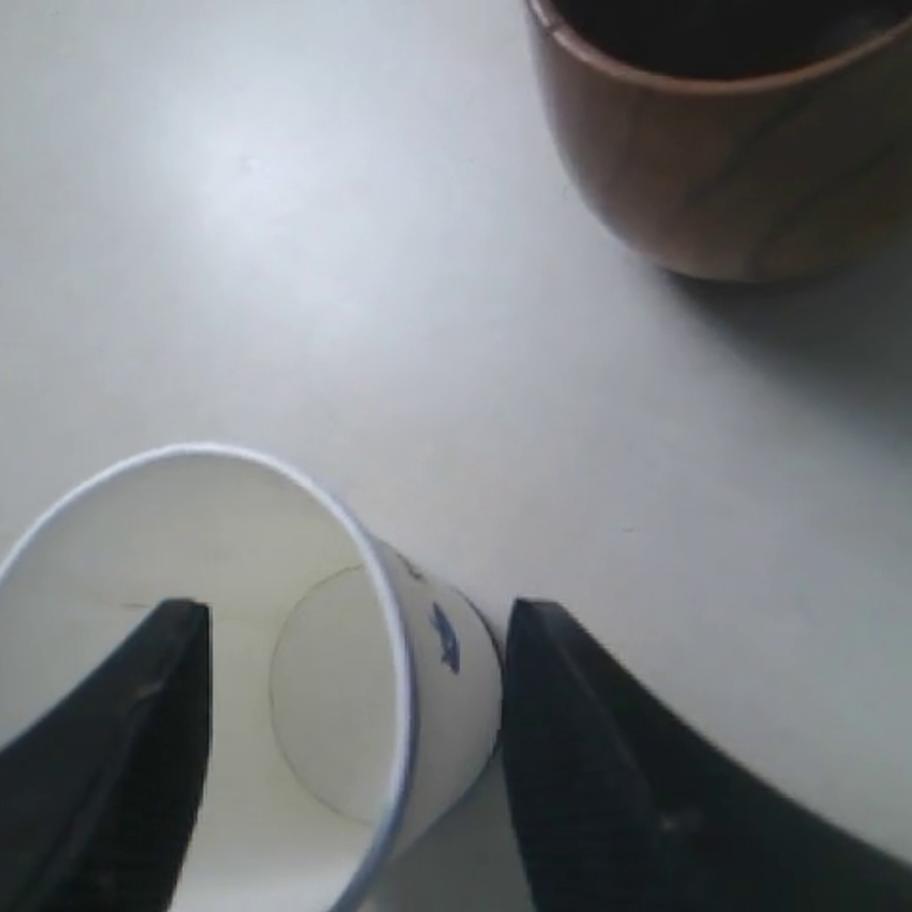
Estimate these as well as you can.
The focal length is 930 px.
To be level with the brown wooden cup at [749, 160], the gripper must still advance 39 mm.
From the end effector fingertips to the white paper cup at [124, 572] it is 60 mm.
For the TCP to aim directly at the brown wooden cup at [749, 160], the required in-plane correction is 57 mm to the right and 59 mm up.
